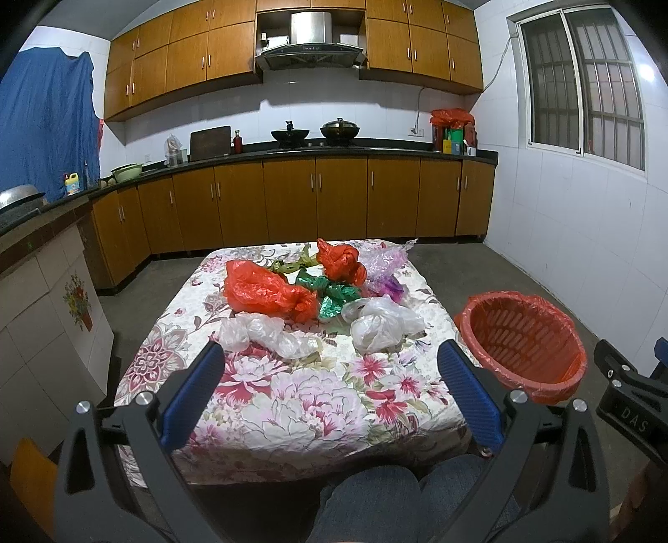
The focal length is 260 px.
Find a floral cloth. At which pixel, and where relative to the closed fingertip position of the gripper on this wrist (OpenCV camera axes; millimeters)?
[292,401], offset (-49, 122, 152)

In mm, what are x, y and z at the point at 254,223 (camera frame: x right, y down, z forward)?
(-590, -372, 1847)

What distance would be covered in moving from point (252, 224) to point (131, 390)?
170.8 cm

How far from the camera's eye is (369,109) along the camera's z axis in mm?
1994

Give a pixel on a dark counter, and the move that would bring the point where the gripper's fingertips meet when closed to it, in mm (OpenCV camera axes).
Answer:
(317,150), offset (-104, -889, 1516)

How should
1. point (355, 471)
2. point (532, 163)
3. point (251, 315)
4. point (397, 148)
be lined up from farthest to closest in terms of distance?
point (397, 148) > point (532, 163) > point (251, 315) > point (355, 471)

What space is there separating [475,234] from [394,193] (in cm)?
88.2

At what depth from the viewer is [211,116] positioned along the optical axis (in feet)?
6.146

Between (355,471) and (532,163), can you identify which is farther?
(532,163)

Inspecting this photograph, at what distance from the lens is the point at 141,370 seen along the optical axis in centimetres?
29.6

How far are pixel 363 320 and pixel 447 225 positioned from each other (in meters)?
1.930

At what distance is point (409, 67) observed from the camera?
152.3cm

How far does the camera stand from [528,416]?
0.053 m

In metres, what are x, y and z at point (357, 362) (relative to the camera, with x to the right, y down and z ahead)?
(0.034, 0.125, 0.340)

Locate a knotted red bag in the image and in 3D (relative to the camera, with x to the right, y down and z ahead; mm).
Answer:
(338, 260), at (9, -18, 394)

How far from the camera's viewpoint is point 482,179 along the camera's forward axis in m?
1.807

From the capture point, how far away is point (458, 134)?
1.906 meters

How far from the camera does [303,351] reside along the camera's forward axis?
34.6 cm

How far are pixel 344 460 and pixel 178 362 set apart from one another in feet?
0.906

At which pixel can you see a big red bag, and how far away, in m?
(266, 292), 0.415 m

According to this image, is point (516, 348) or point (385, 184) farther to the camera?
point (385, 184)
